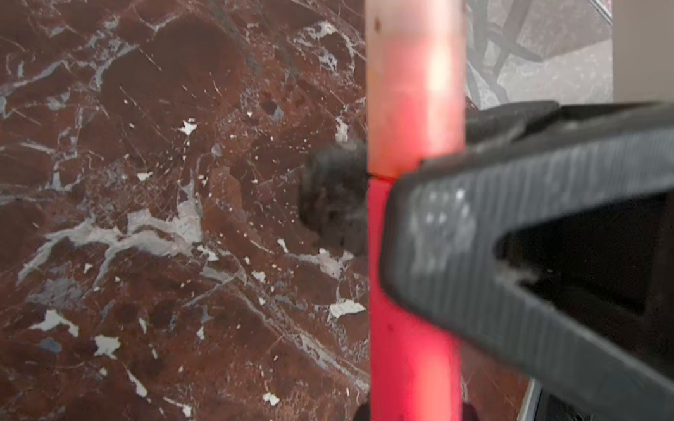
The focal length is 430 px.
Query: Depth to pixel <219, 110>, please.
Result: 0.338 meters.
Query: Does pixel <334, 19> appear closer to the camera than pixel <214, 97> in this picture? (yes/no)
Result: No.
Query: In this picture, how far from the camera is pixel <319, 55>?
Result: 0.448 meters.
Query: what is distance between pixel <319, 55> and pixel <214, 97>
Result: 0.147 meters.
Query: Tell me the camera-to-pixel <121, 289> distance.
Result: 0.242 meters.
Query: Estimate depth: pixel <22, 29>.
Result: 0.295 meters.
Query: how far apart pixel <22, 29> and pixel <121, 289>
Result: 0.171 meters.
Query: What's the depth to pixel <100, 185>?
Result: 0.265 meters.
